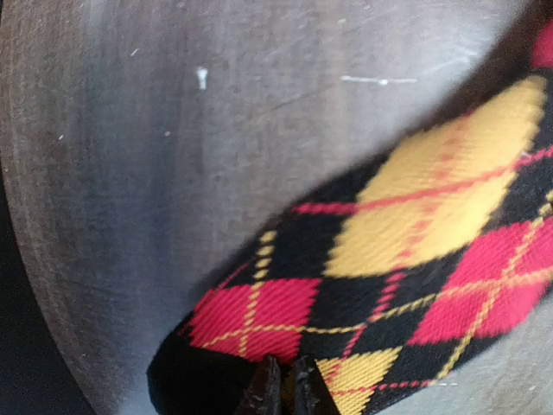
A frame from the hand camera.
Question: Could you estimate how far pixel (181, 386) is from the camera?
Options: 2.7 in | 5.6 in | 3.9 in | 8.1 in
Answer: 3.9 in

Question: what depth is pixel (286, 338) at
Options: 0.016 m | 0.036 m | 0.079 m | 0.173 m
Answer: 0.079 m

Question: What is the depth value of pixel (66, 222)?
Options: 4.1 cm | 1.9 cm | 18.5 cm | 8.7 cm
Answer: 8.7 cm

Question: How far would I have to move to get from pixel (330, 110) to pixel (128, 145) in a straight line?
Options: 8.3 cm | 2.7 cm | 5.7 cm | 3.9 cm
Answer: 5.7 cm

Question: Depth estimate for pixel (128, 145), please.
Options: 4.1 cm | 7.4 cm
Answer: 7.4 cm

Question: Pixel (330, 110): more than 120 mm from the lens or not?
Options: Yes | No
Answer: No

